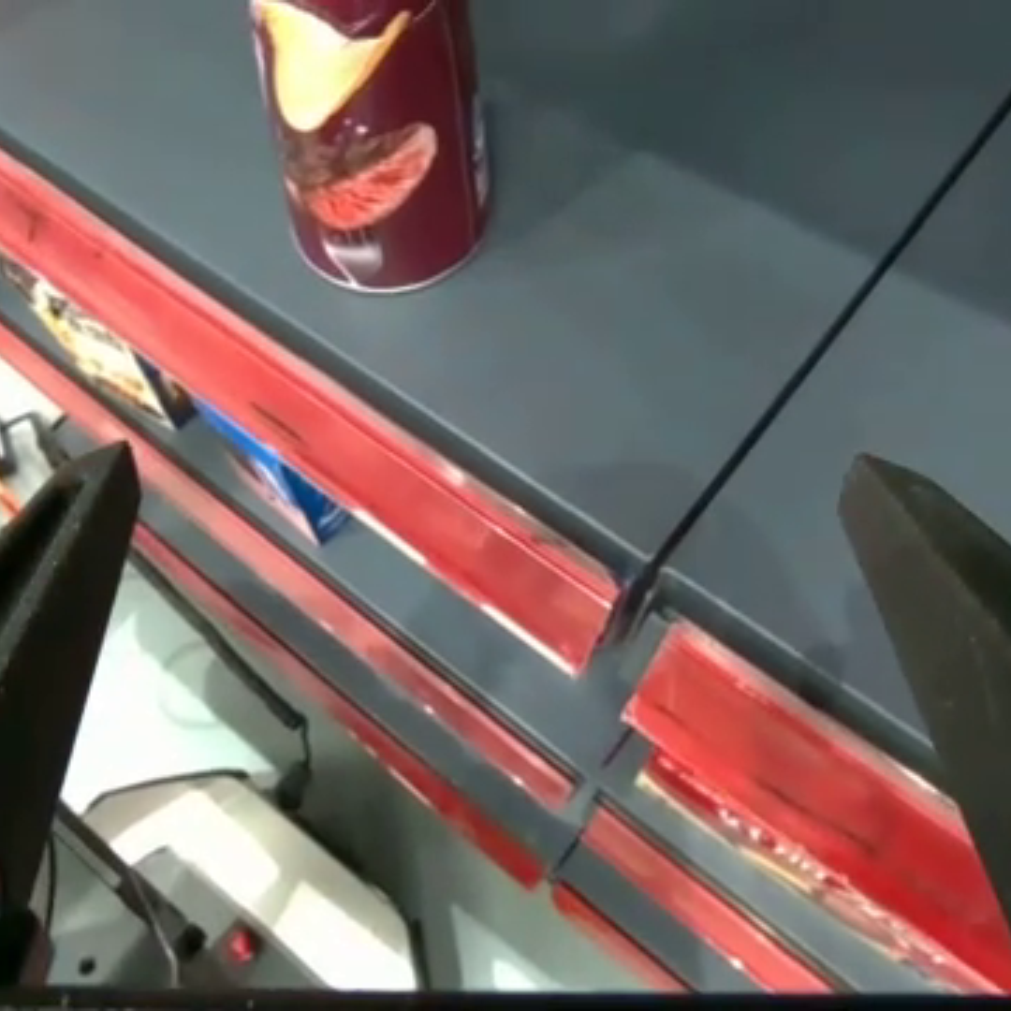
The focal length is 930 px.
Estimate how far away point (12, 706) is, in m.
0.086
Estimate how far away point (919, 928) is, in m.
0.236
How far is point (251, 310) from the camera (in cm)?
31.7
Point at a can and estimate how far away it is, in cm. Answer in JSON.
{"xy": [369, 68], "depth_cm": 22.1}
